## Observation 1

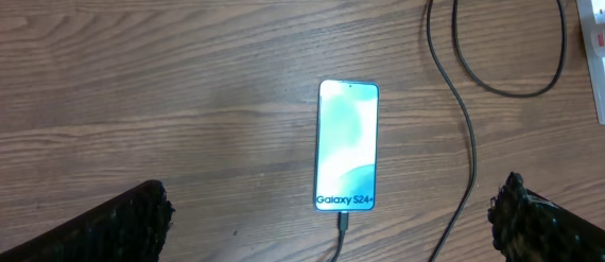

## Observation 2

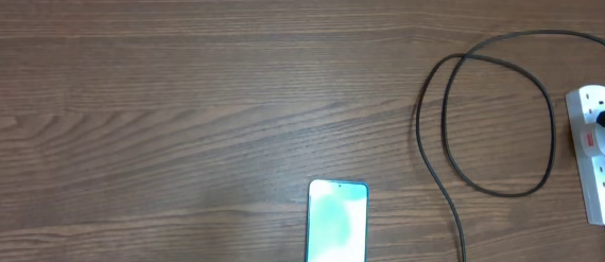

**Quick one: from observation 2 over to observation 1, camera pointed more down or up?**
down

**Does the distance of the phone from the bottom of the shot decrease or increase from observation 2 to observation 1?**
increase

